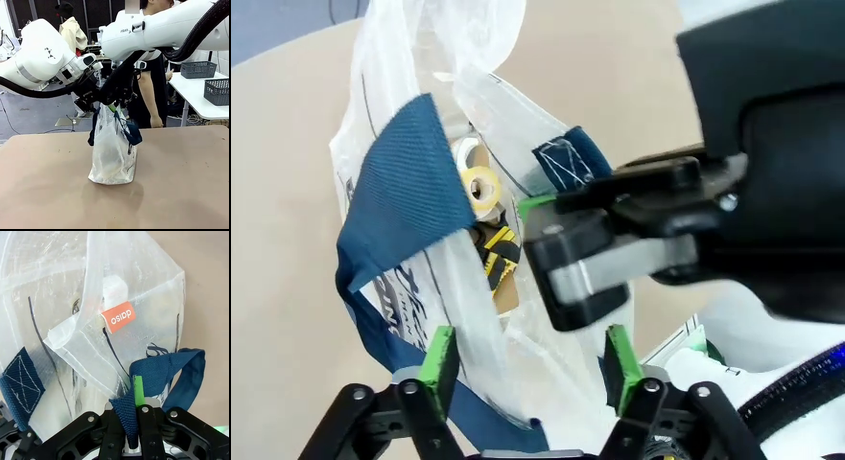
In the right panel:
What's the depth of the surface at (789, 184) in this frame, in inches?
2.6 inches
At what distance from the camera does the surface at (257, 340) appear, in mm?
283 millimeters
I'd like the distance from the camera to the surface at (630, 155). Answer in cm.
48.9 centimeters
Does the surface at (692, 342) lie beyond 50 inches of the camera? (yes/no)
No
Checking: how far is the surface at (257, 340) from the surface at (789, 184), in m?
0.448 meters
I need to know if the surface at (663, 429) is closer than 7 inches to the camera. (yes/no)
Yes
